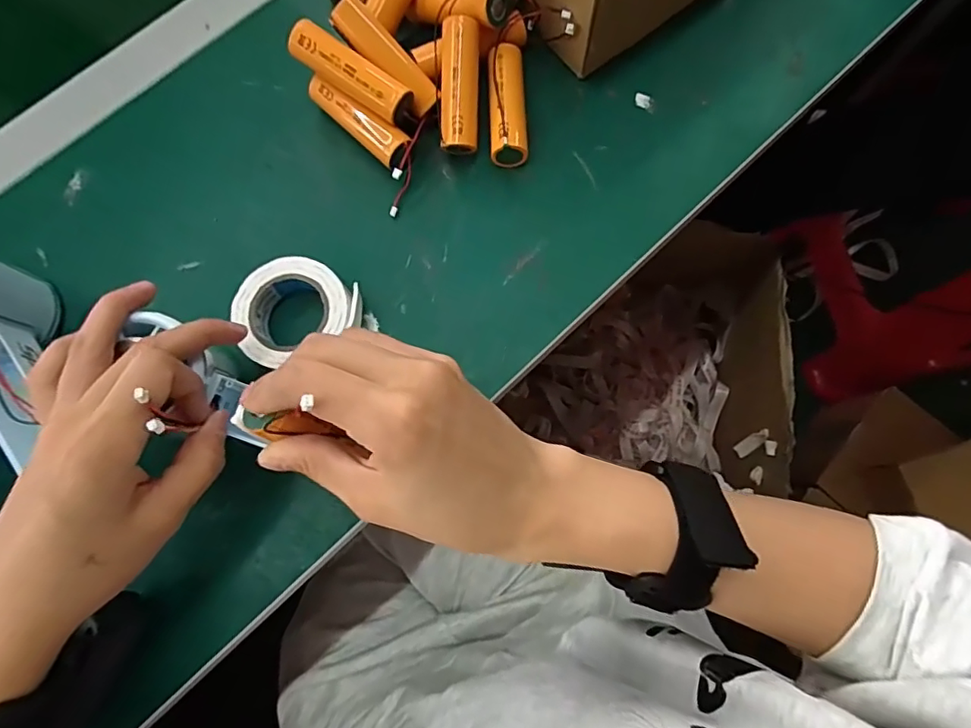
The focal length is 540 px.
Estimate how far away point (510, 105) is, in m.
0.317
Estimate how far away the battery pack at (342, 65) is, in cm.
31.0
